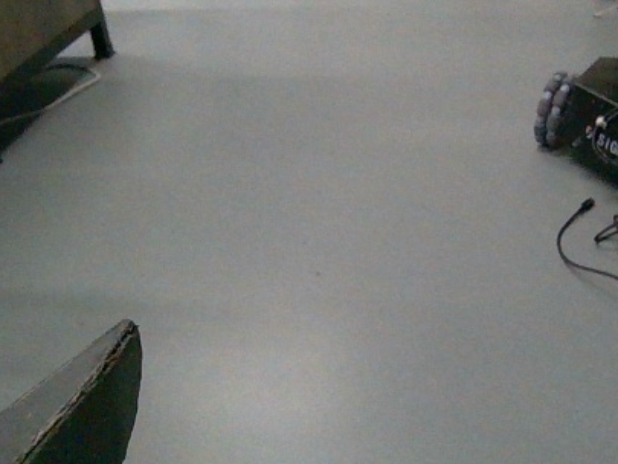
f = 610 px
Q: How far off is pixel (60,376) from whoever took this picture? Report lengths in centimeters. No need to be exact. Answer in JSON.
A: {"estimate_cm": 9}
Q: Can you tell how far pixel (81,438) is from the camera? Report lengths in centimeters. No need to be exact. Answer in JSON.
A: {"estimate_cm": 8}
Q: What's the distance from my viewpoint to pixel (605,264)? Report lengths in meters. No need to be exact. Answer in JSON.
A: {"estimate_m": 0.91}
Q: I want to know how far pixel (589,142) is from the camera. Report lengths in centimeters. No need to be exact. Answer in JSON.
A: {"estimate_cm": 101}
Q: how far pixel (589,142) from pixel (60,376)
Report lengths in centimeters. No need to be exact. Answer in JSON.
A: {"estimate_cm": 107}
